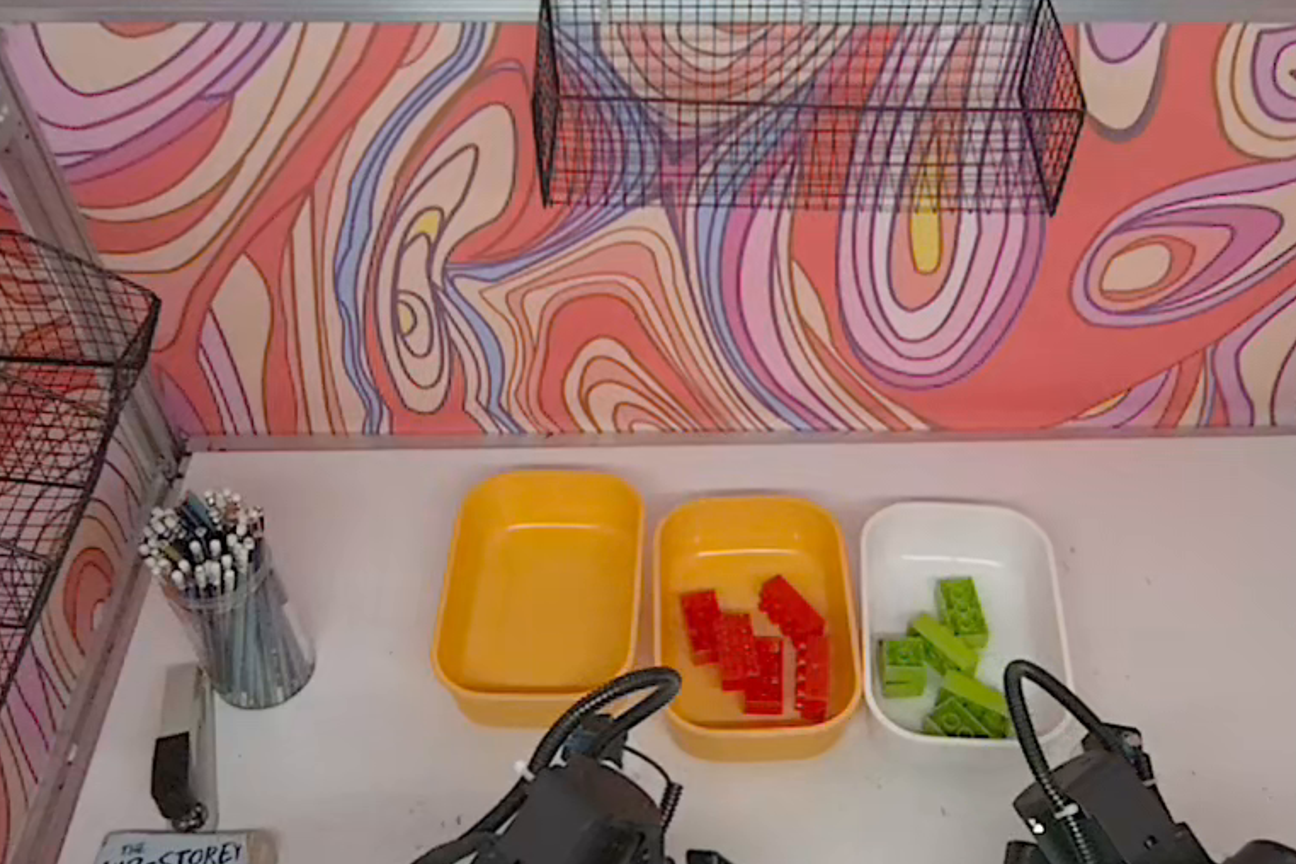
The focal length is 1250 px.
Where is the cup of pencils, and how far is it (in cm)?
(208, 553), 91.5 cm
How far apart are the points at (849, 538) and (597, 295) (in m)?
0.331
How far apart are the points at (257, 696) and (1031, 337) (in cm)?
77.7
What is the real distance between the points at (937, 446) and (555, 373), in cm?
39.8
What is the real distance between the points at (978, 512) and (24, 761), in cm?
83.5
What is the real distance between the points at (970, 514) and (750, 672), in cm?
25.9
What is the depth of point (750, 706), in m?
1.026
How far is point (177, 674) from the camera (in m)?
1.027
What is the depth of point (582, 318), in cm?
117.9
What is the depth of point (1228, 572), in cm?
114.0
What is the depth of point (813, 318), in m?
1.195
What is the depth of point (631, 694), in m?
0.618
